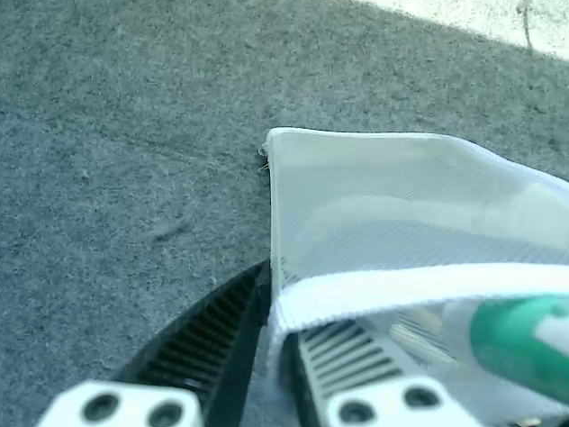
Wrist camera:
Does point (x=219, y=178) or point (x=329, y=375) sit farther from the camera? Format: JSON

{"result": "point (x=219, y=178)"}

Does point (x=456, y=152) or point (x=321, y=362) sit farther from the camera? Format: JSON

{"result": "point (x=456, y=152)"}

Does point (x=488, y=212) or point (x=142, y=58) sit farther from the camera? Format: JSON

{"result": "point (x=142, y=58)"}

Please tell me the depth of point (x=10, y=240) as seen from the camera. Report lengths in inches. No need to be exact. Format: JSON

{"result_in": 11}

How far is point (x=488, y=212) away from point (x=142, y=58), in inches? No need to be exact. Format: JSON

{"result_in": 11}

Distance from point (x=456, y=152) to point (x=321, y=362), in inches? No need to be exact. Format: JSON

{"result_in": 9}

